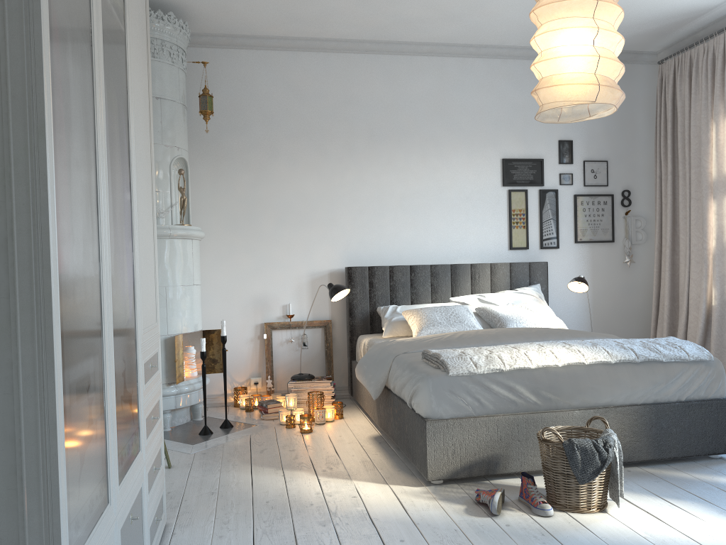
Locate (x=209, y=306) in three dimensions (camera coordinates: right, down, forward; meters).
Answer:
(-1.18, 0.17, 4.85)

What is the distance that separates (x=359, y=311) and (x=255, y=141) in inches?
60.8

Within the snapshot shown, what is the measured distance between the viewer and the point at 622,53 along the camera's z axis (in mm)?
5350

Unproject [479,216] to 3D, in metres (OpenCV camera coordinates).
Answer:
(0.97, -0.56, 5.24)

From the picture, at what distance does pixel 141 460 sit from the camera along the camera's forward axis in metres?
2.04

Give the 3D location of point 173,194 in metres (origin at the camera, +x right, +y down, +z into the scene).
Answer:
(-1.31, -0.62, 4.34)

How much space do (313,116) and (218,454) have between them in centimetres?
272

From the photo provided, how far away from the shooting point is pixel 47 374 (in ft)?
3.78

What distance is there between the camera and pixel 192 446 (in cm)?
373

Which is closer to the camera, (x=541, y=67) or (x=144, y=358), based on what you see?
(x=144, y=358)

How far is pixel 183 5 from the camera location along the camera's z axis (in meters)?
4.21

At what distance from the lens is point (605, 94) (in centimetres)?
223

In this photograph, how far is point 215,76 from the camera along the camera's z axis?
4827 millimetres

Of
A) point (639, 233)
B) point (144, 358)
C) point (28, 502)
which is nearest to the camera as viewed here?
point (28, 502)

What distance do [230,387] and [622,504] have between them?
10.1 ft

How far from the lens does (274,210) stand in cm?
493

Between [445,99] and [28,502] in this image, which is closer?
[28,502]

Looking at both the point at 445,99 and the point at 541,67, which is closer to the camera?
the point at 541,67

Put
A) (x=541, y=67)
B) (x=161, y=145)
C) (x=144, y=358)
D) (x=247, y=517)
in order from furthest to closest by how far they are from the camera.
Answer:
(x=161, y=145), (x=247, y=517), (x=541, y=67), (x=144, y=358)

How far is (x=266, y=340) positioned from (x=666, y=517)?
312cm

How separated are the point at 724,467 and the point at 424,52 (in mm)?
3645

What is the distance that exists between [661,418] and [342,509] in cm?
166

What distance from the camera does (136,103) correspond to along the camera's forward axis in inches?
86.1
